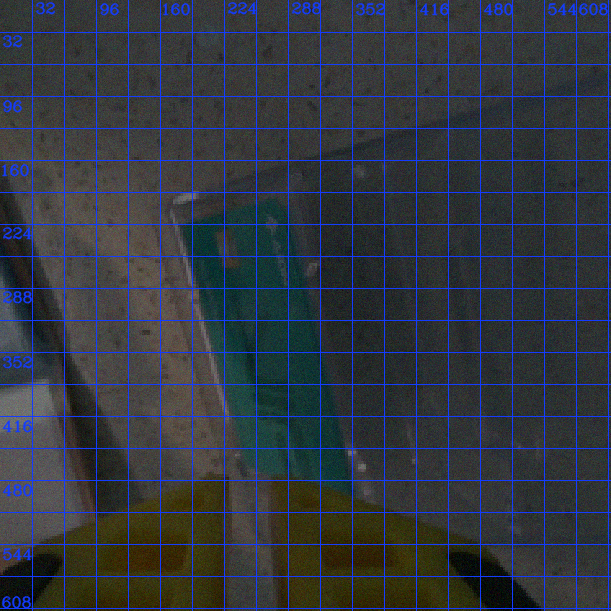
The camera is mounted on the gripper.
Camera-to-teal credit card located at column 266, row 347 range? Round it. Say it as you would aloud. Fourteen centimetres.
